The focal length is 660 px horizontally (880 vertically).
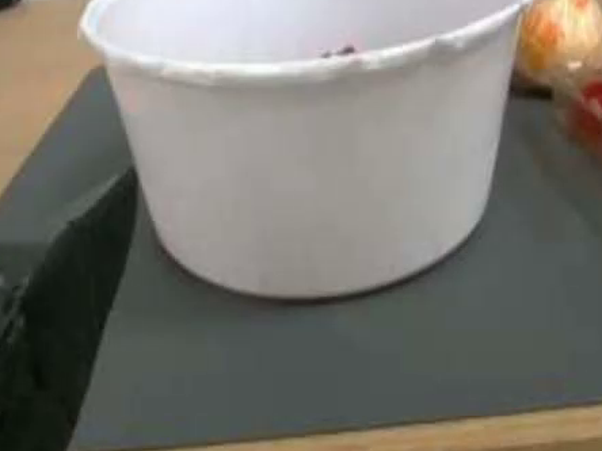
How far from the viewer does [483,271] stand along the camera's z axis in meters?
0.32

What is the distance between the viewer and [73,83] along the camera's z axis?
1.935 ft

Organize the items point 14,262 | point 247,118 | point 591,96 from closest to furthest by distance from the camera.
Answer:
1. point 14,262
2. point 247,118
3. point 591,96

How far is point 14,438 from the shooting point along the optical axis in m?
0.09

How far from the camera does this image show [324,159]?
0.27 metres

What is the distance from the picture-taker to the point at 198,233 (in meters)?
0.31

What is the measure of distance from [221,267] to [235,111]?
0.07m

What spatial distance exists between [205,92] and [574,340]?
172mm

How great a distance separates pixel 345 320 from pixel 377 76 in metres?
0.09

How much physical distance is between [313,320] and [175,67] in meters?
0.11

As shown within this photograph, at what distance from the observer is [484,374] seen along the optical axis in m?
0.27

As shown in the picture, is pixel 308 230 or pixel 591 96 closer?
pixel 308 230

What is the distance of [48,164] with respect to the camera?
0.46 meters

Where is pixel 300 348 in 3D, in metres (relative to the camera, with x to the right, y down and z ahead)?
(0.000, 0.040, 0.292)

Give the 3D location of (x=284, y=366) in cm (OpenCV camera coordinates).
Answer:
(-0.7, 4.5, 28.4)

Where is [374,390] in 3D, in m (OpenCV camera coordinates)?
(0.030, 0.050, 0.268)

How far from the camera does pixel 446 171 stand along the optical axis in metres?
0.30

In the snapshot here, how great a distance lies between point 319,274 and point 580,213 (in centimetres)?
15.2

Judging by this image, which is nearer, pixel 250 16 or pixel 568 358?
pixel 568 358

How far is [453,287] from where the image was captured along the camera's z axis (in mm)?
313

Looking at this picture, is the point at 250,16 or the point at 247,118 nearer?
the point at 247,118

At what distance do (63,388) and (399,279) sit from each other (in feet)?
0.76

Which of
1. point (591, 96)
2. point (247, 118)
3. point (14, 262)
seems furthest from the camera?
point (591, 96)
